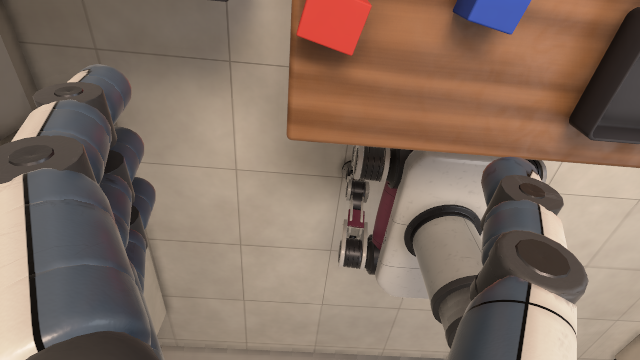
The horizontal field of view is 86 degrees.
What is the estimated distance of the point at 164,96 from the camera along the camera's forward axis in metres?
1.260

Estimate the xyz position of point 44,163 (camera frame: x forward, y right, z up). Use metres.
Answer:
(0.066, -0.053, 0.003)

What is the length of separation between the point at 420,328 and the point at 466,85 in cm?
205.3

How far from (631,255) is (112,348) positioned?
7.826 feet

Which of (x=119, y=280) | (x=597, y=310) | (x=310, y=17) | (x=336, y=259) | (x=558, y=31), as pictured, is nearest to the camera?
(x=119, y=280)

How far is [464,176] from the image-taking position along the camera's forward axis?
79.0cm

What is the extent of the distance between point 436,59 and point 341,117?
13.0cm

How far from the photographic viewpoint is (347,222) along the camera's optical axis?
3.573 ft

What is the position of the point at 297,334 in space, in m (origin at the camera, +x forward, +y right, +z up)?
(2.168, -0.142, -0.975)

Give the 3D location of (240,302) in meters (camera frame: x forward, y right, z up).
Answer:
(1.976, -0.457, -0.704)

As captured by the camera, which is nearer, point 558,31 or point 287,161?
point 558,31

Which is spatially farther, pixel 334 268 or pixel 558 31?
pixel 334 268

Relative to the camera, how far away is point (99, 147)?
83 millimetres

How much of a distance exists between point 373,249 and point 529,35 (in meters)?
0.744

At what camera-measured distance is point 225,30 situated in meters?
1.130

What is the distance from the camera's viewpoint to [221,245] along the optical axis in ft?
5.603

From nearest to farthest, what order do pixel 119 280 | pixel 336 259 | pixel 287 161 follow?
pixel 119 280
pixel 287 161
pixel 336 259

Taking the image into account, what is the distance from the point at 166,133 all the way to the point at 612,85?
1.341 meters

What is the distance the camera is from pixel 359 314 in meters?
2.046

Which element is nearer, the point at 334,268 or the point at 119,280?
the point at 119,280

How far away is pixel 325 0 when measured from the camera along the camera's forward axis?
320 millimetres

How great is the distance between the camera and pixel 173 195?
152.6 centimetres

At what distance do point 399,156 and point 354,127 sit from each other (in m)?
0.406
